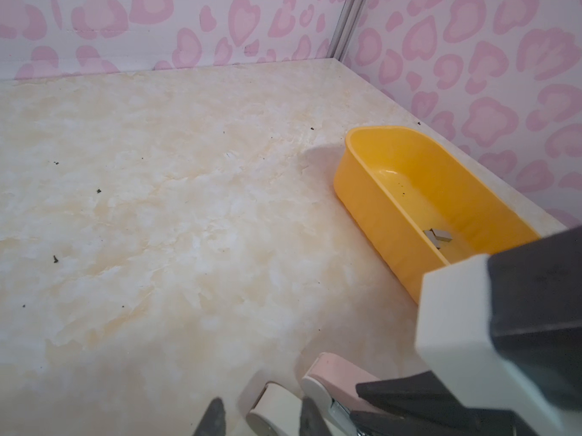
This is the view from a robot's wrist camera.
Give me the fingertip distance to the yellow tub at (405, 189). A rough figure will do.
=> About 41 cm.
